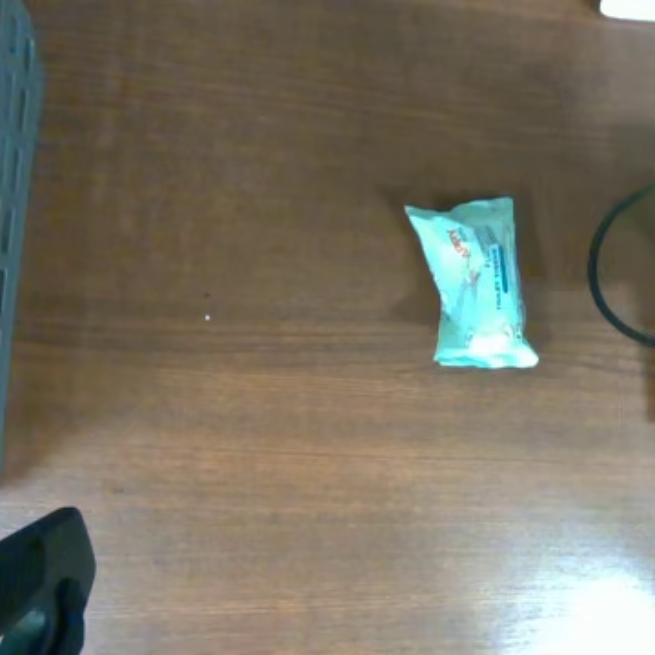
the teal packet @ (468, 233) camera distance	0.40 m
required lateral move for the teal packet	right
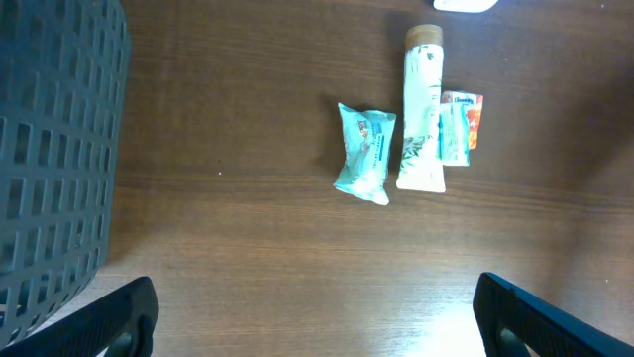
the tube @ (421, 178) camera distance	0.40 m
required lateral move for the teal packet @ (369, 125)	right
